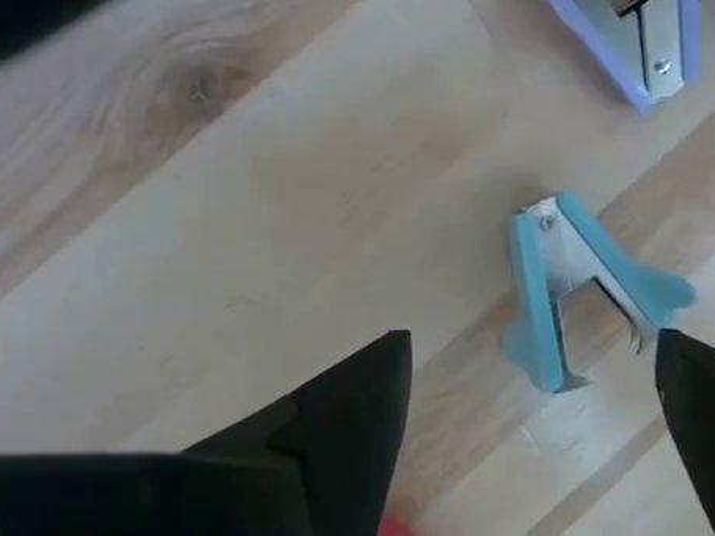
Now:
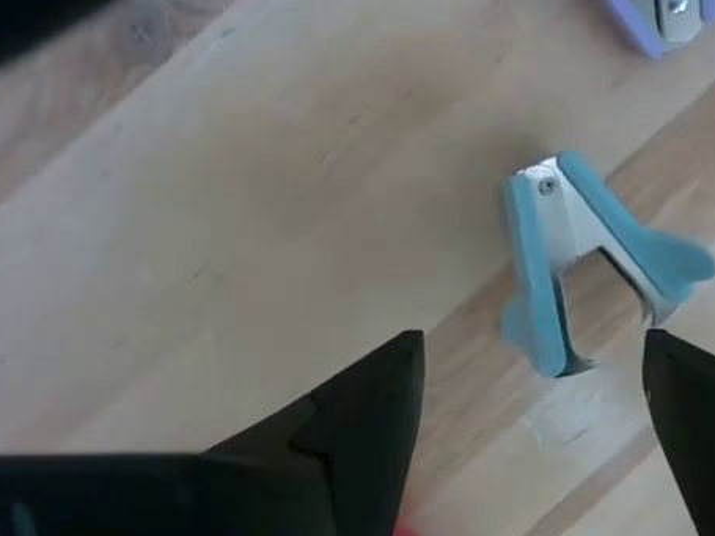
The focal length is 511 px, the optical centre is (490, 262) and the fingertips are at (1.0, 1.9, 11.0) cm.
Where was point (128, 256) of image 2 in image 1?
[174, 285]
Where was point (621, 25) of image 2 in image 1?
[614, 84]
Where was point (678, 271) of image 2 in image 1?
[661, 298]
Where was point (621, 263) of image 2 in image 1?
[612, 291]
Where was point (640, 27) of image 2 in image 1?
[629, 85]
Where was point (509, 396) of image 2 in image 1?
[509, 410]
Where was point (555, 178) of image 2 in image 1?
[554, 215]
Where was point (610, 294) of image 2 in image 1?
[601, 319]
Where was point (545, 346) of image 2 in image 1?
[544, 364]
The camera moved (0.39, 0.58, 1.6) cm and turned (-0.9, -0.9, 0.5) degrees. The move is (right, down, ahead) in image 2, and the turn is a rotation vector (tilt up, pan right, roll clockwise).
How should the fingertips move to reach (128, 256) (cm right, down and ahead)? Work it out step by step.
Same point in image 1: (174, 285)
Lens distortion: small
With the camera's turn undone = (174, 285) rotated by (0.9, 0.9, -0.5) degrees = (185, 279)
Parallax in x = 185 - 128 = 57 px
Pixels from centre = 185 - 490 = -305 px
Depth = (focal length * move right - pixels from centre * move ahead) / parallax = (511 * 0.39 - (-305) * 1.6) / 57 = (199.29 - (-488)) / 57 = 687.29 / 57 = 12.1 cm
Right of the camera = (x - centre x) * depth / focal length = (128 - 490) * 12.1 / 511 = -8.6 cm
Down from the camera = (y - centre y) * depth / focal length = (256 - 262) * 12.1 / 511 = -0.1 cm
From the fingertips = (right, down, depth) - fingertips = (-8.6, -0.1, 12.1) - (1.0, 1.9, 11.0) = (-9.6, -2.0, 1.1) cm
Is that point where the fingertips would close? no
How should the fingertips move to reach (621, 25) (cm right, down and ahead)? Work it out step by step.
Same point in image 1: (614, 84)
Lens distortion: small
With the camera's turn undone = (614, 84) rotated by (0.9, 0.9, -0.5) degrees = (622, 73)
Parallax in y = 73 - 25 = 48 px
Pixels from centre = 73 - 262 = -189 px
Depth = (focal length * move down - pixels from centre * move ahead) / parallax = (511 * 0.58 - (-189) * 1.6) / 48 = (296.38 - (-302.4)) / 48 = 598.78 / 48 = 12.5 cm
Right of the camera = (x - centre x) * depth / focal length = (621 - 490) * 12.5 / 511 = 3.2 cm
Down from the camera = (y - centre y) * depth / focal length = (25 - 262) * 12.5 / 511 = -5.8 cm
From the fingertips = (right, down, depth) - fingertips = (3.2, -5.8, 12.5) - (1.0, 1.9, 11.0) = (2.2, -7.7, 1.5) cm
Is that point where the fingertips would close? no
